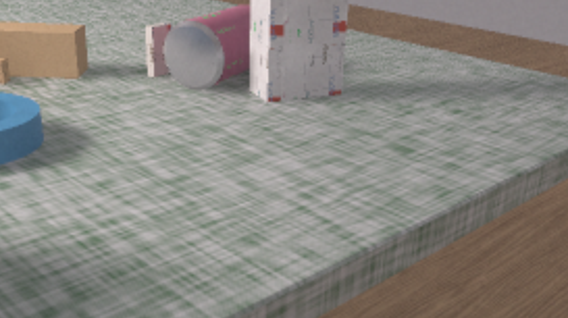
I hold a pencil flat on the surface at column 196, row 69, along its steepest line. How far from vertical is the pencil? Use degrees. 0
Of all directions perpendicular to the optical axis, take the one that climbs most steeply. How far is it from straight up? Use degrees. 22
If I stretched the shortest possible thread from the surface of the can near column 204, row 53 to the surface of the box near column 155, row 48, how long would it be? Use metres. 0.019
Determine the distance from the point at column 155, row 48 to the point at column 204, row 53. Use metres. 0.075
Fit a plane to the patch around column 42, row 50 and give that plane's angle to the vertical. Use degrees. 0
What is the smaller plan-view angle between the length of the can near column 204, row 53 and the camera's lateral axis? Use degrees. 66
